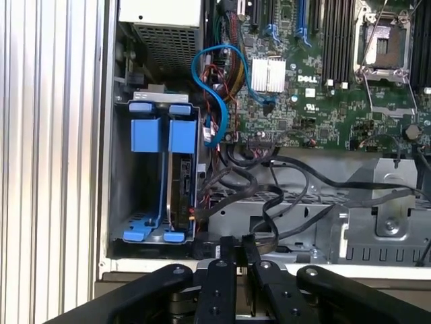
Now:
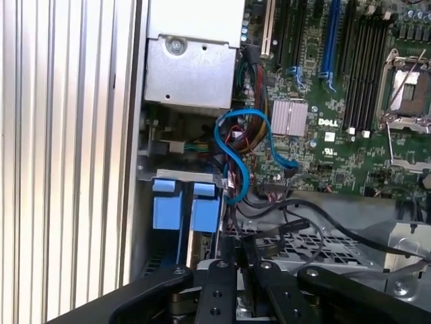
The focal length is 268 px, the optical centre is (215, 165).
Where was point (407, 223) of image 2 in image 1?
[389, 159]
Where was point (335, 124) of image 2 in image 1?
[314, 80]
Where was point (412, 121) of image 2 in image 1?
[388, 72]
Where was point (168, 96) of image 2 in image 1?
[140, 17]
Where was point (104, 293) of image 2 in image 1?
[94, 265]
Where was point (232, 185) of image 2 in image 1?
[213, 133]
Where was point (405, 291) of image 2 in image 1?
[396, 230]
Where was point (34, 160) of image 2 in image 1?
[23, 129]
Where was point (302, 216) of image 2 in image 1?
[291, 178]
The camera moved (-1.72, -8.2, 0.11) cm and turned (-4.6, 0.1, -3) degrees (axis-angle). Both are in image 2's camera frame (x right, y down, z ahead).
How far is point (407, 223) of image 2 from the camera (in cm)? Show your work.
Match in image 1: (389, 159)
Lens distortion: small
Without the rotation = (389, 159) rotated by (4.6, -0.1, 3) degrees = (390, 147)
Parallax in y = 147 - 223 = -76 px
Pixels from centre = 147 - 165 = -18 px
Depth = (focal length × move down - pixels from centre × move ahead) / parallax = (268 × (-8.2) - (-18) × 0.11) / (-76) = (-2197.6 - (-1.98)) / (-76) = -2195.62 / (-76) = 28.9 cm
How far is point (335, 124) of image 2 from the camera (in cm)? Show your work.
Match in image 1: (314, 80)
Lens distortion: small
Without the rotation = (314, 80) rotated by (4.6, -0.1, 3) degrees = (321, 61)
Parallax in y = 61 - 124 = -63 px
Pixels from centre = 61 - 165 = -104 px
Depth = (focal length × move down - pixels from centre × move ahead) / parallax = (268 × (-8.2) - (-104) × 0.11) / (-63) = (-2197.6 - (-11.44)) / (-63) = -2186.16 / (-63) = 34.7 cm
